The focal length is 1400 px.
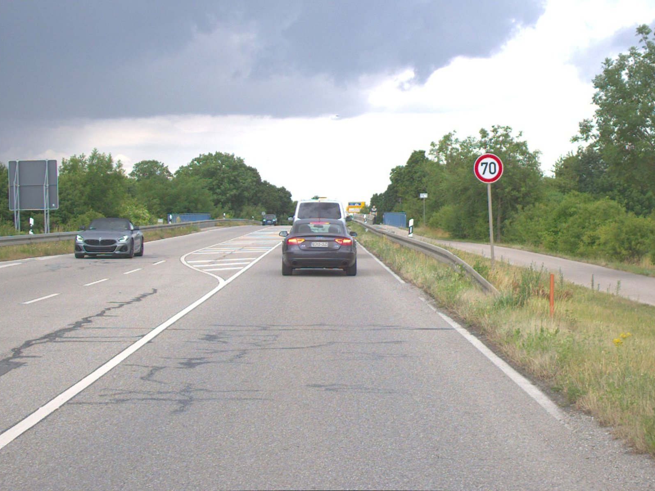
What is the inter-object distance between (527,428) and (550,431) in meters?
0.17

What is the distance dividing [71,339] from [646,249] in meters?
31.9

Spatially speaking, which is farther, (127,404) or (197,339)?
(197,339)

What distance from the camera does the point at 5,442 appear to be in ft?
30.3

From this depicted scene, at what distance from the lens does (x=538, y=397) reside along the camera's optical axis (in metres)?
11.7

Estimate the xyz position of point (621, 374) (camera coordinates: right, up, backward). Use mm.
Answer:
(2396, -1043, -11451)

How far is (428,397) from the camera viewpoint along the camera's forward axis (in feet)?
39.0

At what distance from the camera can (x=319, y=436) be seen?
9622 millimetres

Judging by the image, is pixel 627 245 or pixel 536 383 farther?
pixel 627 245

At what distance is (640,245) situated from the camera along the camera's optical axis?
45099mm

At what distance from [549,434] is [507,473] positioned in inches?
61.3

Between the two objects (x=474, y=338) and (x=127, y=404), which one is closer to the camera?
(x=127, y=404)

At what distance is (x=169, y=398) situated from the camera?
1148cm

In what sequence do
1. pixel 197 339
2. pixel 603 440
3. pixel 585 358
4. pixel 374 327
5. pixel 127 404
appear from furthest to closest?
1. pixel 374 327
2. pixel 197 339
3. pixel 585 358
4. pixel 127 404
5. pixel 603 440

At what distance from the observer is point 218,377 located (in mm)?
13037

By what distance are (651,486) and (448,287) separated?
18.0 metres

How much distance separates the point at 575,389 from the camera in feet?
37.6

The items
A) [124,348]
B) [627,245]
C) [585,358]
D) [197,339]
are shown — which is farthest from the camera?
[627,245]

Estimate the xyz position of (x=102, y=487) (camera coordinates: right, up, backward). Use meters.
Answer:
(-1.26, -1.34, -7.82)

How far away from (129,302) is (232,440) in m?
14.0

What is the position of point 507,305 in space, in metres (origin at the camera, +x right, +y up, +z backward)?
(2.40, -0.79, -18.70)

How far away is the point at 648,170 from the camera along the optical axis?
35408 millimetres

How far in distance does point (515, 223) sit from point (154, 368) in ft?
194
